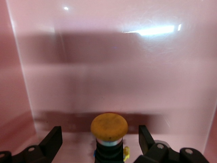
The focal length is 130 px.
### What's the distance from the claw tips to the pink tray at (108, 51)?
96 millimetres.

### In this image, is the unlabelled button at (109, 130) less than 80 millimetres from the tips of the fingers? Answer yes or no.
Yes.

